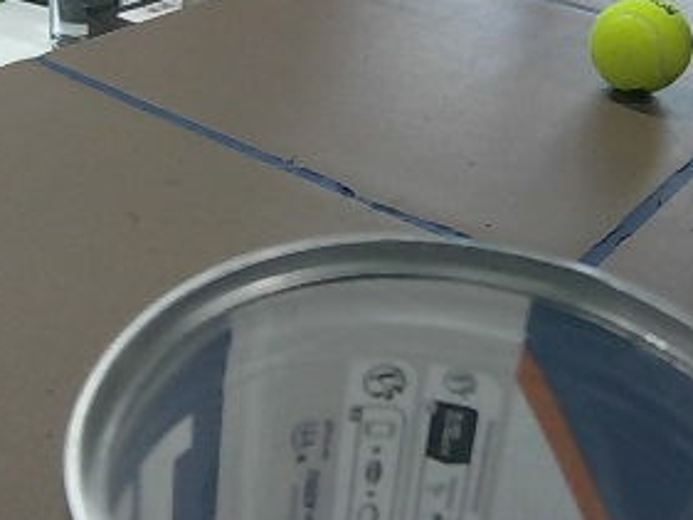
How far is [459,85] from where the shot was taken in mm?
777

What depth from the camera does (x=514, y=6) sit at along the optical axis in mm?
931

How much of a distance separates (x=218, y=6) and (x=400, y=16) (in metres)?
0.143

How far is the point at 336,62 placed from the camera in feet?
2.609

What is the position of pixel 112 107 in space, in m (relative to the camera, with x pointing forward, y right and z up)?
(0.702, -0.145, 0.094)

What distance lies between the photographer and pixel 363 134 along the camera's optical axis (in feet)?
2.283

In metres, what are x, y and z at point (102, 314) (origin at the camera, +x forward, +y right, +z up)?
(0.516, -0.109, -0.024)

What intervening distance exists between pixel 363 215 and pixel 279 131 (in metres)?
0.107

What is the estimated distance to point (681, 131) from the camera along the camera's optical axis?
2.417 ft

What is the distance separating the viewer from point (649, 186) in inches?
26.29

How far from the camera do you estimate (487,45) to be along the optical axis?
847 mm

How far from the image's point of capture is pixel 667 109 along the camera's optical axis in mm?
767

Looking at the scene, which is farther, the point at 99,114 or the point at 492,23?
the point at 492,23

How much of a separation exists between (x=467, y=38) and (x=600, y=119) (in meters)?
0.151

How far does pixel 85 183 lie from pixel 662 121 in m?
0.376

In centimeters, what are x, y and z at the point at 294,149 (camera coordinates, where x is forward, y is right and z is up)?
(67.2, -3.0, 6.5)

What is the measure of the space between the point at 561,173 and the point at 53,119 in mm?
304

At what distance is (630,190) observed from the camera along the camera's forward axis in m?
0.659

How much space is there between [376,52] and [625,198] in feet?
0.787
